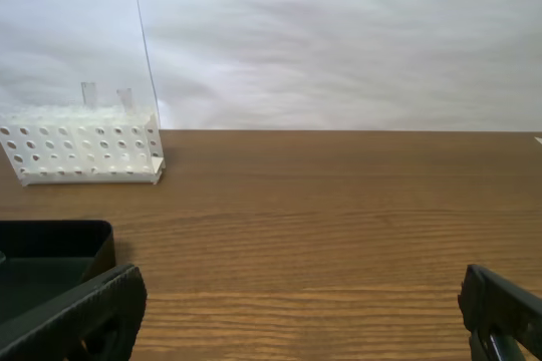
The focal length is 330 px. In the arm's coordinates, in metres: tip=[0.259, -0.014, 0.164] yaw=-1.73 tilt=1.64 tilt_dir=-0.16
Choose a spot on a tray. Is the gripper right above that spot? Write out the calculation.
Tray: at (42, 250)
Going straight down, the gripper lands: below the picture
Error right in the picture ≈ -0.264 m
Error up in the picture ≈ 0.155 m
Picture right, in the arm's axes = (cos(yaw), sin(yaw)) = (cos(-1.73), sin(-1.73)) = (-0.159, -0.987)
Picture up, in the arm's axes = (-sin(yaw), cos(yaw)) = (0.987, -0.159)
Move = error right × picture right + error up × picture up = -0.264 × (-0.159, -0.987) + 0.155 × (0.987, -0.159) = (0.195, 0.236) m
Goal = tip + move = (0.259, -0.014) + (0.195, 0.236) = (0.454, 0.222) m
Distance to move = √(0.195² + 0.236²) = 0.306 m
Lined up (within 0.02 m)? 0.306 ≥ 0.02, so no
